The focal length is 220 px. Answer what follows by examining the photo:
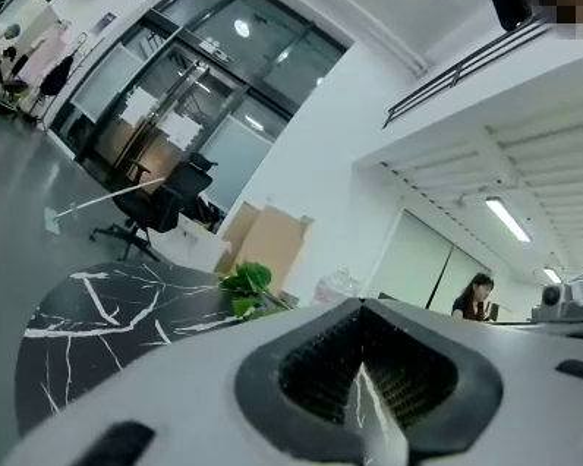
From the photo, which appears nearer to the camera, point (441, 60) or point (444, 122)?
point (444, 122)

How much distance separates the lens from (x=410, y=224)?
364.3 cm

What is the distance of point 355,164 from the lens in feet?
10.663

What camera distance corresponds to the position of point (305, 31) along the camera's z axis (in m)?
3.184

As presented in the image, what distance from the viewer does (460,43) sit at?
2050mm

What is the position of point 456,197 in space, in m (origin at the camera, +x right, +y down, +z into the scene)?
(2.624, -0.510, 2.876)

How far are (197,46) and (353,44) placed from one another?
2738mm

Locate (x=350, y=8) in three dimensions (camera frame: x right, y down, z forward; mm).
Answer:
(745, -3888, 2573)

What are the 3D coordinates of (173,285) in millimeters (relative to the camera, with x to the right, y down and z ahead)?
(-254, 114, 484)

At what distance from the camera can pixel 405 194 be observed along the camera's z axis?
345.3cm

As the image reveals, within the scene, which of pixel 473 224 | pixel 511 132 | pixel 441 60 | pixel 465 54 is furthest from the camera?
pixel 473 224

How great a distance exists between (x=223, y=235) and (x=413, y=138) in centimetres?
264.8

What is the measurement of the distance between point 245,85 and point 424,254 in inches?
173.56

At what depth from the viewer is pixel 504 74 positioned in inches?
32.86

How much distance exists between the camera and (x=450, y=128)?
1.497 m

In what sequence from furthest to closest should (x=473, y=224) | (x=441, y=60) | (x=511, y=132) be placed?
(x=473, y=224), (x=441, y=60), (x=511, y=132)

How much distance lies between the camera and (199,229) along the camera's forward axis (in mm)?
2607

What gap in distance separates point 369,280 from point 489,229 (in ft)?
8.365

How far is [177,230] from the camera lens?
258.3cm

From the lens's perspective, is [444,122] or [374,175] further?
[374,175]

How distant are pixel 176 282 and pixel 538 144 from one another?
266.5 centimetres

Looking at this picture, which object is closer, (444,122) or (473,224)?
(444,122)

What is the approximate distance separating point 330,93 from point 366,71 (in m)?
0.911
